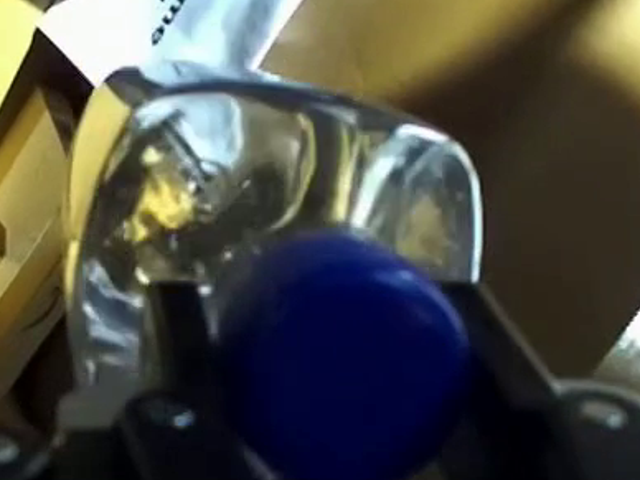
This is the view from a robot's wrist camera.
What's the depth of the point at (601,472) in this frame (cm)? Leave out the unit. 12.2
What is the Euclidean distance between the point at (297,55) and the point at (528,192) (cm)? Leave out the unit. 18.1
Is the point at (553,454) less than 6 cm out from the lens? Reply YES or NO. NO
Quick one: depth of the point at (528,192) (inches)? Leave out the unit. 26.2
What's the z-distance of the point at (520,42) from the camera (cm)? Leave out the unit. 66.0
